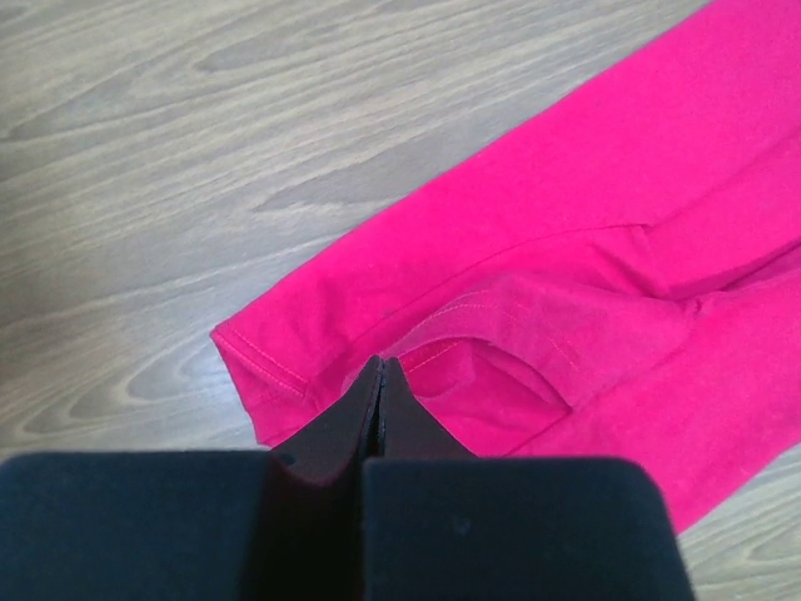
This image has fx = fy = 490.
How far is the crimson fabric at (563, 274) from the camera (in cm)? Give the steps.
Real span ≈ 24.0 cm
Opposite edges: (484, 149), (711, 507)
Span in the image = √((711 − 484)² + (507 − 149)²) = 424 px
Depth = focal length × real span / span in the image = 490 × 24.0 / 424 = 27.7 cm
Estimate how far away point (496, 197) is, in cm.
28.1
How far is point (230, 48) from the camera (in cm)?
29.1
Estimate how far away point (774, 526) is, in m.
0.280
